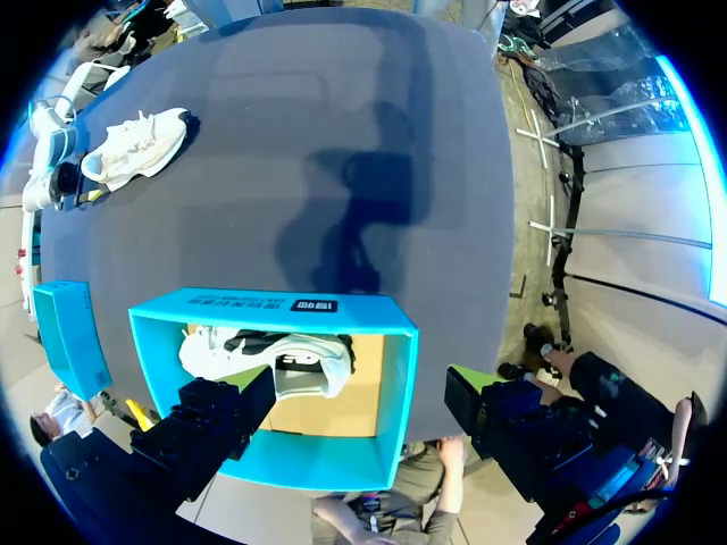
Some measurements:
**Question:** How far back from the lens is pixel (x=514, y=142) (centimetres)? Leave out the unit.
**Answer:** 111.5

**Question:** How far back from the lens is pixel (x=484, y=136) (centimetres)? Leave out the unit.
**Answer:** 34.3

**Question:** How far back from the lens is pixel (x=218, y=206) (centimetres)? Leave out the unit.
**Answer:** 32.8

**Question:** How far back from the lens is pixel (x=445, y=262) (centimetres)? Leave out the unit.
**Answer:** 37.1

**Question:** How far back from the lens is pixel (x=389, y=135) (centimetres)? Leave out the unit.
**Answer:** 33.3

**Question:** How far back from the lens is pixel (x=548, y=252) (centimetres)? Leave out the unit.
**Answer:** 123.4

